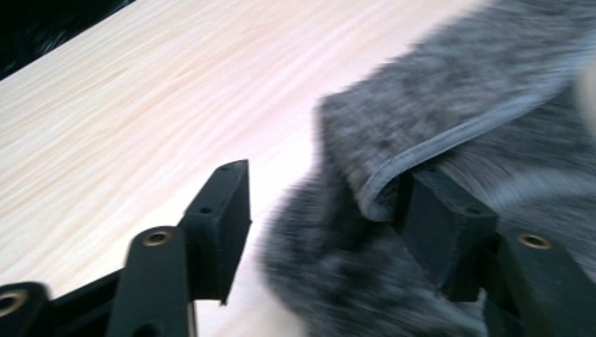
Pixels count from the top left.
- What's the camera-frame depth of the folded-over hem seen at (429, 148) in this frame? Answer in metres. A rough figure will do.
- 0.08 m
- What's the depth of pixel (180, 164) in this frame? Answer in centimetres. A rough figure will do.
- 22 cm
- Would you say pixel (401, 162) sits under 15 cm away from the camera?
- Yes
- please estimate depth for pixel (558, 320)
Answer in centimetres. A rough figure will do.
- 5 cm
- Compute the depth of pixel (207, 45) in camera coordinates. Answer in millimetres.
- 283 mm
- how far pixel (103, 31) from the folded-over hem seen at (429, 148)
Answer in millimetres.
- 391 mm
